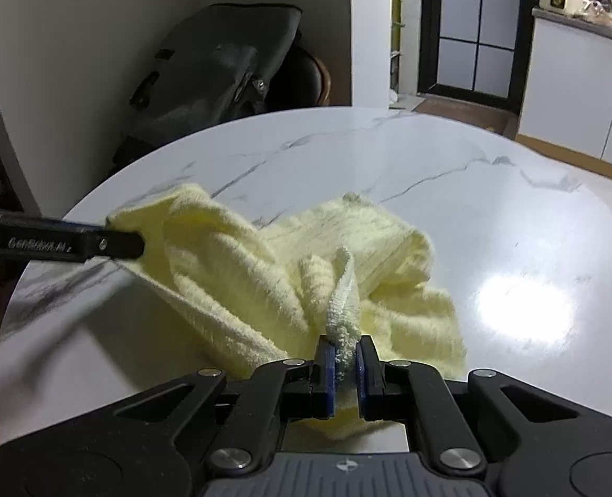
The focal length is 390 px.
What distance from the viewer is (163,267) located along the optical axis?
226mm

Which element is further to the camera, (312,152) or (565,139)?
(565,139)

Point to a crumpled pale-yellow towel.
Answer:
[298, 264]

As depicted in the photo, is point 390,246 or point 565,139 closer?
point 390,246

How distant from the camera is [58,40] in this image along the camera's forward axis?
0.64 m

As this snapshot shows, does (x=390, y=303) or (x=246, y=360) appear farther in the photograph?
(x=390, y=303)

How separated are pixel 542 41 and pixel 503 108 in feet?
2.69

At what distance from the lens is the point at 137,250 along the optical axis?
237mm

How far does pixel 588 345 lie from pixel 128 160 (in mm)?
935

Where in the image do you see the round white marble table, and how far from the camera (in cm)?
[509,211], 30.8 cm

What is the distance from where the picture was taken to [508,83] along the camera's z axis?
6.815ft

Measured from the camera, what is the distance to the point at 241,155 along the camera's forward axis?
1.369 ft

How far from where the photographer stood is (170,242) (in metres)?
0.21

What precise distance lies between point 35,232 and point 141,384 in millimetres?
107

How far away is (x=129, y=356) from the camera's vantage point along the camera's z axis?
0.23m

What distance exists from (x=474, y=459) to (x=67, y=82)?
0.97 meters

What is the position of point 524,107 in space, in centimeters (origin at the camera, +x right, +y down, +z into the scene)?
(109.3, -73.3, 166.5)

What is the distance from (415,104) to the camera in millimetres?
2336

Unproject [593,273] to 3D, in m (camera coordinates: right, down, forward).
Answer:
(0.222, 0.019, 0.242)

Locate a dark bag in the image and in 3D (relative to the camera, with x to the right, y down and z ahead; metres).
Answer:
[209, 65], at (-0.210, -0.381, 0.737)
